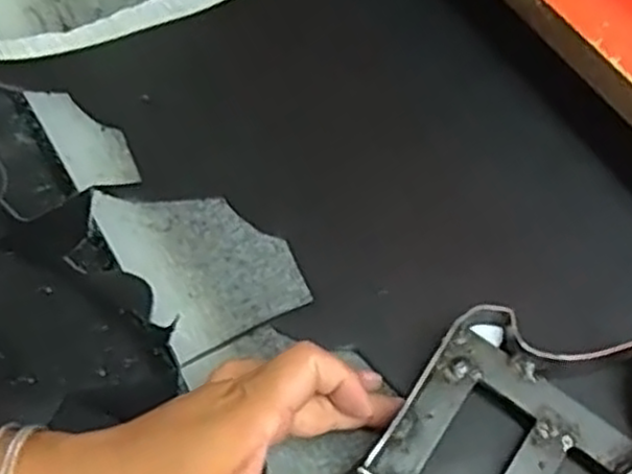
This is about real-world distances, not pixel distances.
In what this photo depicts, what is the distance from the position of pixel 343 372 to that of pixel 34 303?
0.209m

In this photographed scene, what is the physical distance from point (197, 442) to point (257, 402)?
0.098 ft

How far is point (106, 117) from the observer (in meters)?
0.468

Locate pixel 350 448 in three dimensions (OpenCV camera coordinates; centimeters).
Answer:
(1.7, 10.5, 37.0)

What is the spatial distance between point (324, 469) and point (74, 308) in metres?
0.179

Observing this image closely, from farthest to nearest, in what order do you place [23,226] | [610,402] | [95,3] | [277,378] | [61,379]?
[95,3] > [23,226] > [61,379] > [610,402] > [277,378]

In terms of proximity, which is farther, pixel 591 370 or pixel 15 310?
pixel 15 310

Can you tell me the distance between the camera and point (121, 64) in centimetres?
49.0

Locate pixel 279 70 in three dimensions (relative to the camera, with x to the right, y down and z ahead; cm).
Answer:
(-2.4, -10.9, 51.0)

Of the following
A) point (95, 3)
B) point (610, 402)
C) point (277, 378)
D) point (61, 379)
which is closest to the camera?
point (277, 378)

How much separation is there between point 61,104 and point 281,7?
0.160 metres

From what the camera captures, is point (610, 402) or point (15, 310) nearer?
point (610, 402)

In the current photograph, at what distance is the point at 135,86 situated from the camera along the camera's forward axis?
18.85 inches

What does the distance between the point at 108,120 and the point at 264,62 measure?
110 millimetres

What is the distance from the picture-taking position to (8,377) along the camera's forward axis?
1.380ft

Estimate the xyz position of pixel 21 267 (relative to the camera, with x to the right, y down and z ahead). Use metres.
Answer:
(-0.173, 0.019, 0.458)

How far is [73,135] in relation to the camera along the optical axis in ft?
1.520

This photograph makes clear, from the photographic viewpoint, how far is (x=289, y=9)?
52.6cm

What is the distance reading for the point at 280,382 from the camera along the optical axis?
321 millimetres

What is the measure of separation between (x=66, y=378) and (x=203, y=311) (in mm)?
88

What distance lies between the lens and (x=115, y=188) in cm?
43.4

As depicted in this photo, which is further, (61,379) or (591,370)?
(61,379)

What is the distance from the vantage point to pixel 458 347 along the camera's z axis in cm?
37.0
